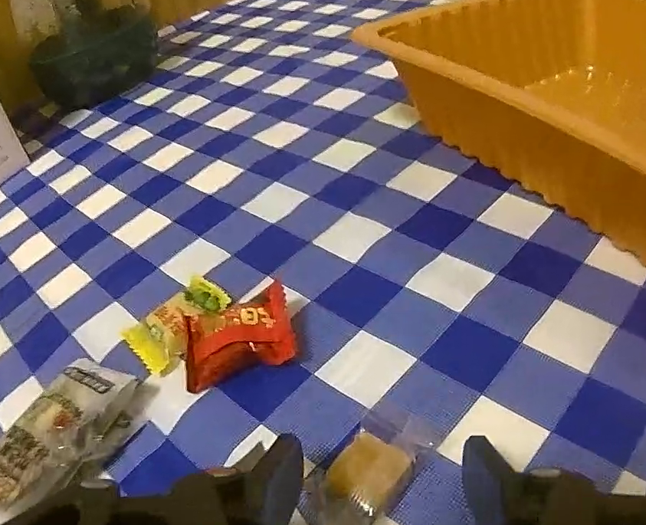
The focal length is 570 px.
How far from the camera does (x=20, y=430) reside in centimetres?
19.0

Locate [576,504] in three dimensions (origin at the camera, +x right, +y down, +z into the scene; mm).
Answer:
(40, 38, 79)

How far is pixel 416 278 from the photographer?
0.238m

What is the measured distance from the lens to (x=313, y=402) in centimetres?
20.1

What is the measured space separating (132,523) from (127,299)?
193 millimetres

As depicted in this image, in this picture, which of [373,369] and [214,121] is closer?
[373,369]

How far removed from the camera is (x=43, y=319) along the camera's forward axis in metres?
0.268

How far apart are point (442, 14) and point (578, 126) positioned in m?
0.159

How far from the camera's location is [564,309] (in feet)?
0.688

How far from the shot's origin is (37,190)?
37.8 cm

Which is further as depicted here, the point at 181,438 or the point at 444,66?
the point at 444,66

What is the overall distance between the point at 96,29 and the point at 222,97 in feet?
0.466

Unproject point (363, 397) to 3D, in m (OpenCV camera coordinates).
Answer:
(0.014, 0.047, 0.198)

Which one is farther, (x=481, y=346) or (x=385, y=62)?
(x=385, y=62)

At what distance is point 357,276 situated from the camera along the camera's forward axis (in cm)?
24.6

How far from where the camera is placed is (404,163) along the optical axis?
0.309 meters

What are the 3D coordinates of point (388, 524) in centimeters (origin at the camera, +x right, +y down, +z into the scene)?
(1.9, 7.9, 16.0)

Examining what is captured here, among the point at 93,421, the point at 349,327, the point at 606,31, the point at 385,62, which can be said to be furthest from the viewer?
the point at 385,62

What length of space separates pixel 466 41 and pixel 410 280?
0.573 feet

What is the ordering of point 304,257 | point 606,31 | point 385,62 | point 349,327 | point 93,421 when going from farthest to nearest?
point 385,62, point 606,31, point 304,257, point 349,327, point 93,421

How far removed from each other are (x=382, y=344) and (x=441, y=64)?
0.129 metres

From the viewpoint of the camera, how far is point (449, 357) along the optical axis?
8.03 inches

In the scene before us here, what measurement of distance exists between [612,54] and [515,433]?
0.308 meters
